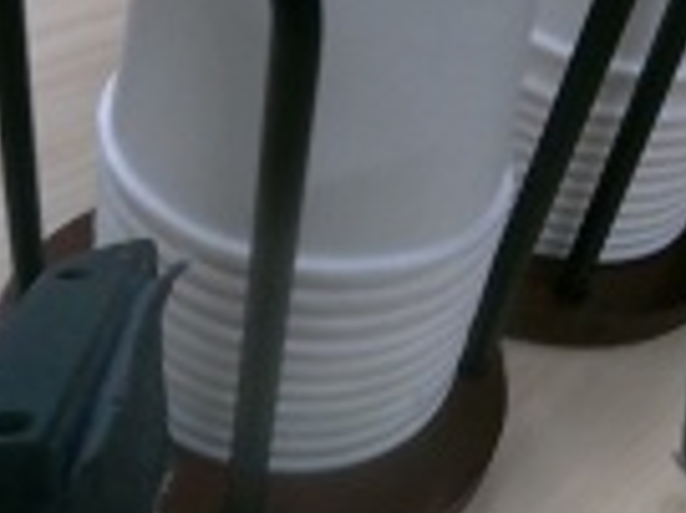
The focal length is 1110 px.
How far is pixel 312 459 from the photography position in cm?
20.3

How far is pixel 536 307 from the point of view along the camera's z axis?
0.834 feet

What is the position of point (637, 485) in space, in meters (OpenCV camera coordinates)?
(0.062, 0.048, 0.233)

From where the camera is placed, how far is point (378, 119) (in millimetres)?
160

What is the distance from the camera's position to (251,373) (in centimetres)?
16.6

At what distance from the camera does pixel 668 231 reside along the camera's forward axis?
271mm

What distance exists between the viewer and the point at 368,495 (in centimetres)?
20.5

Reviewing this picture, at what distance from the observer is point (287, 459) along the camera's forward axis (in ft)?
0.664

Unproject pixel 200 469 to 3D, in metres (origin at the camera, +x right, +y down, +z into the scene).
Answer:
(-0.026, 0.039, 0.203)

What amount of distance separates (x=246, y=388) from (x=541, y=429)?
0.094 metres

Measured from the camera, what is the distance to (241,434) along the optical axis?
176 mm

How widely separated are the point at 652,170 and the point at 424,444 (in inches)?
3.33

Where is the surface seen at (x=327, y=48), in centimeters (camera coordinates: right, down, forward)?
(-0.2, -2.9, 15.2)

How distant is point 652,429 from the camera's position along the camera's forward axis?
0.806 feet
